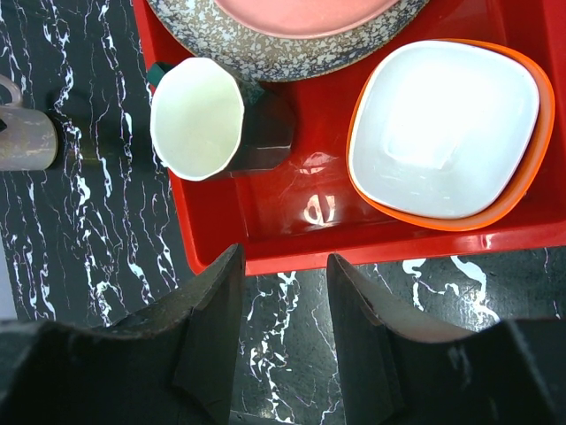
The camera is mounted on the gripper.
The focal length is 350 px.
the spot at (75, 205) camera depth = 49.2 cm
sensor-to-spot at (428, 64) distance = 19.9 cm
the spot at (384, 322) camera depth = 7.5 cm
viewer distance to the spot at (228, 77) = 22.3 cm
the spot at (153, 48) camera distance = 29.7 cm
